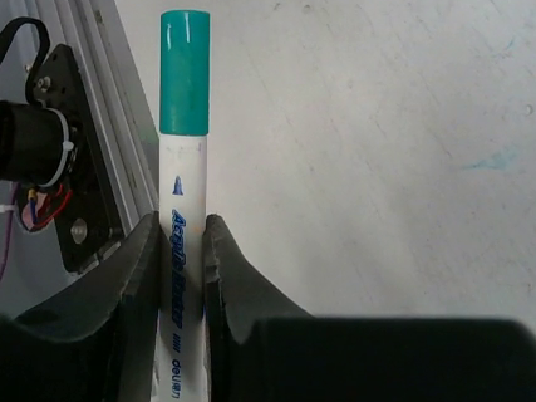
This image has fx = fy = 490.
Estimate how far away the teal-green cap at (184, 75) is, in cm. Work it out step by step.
True size ≈ 3.0 cm
Endpoints: (184, 10), (184, 135)
Size in the image = 135 - 10 = 125 px
Distance = focal length · true size / size in the image = 490 · 3.0 / 125 = 11.8 cm
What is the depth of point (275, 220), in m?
0.268
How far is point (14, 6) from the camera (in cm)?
54.9
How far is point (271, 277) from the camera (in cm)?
26.6
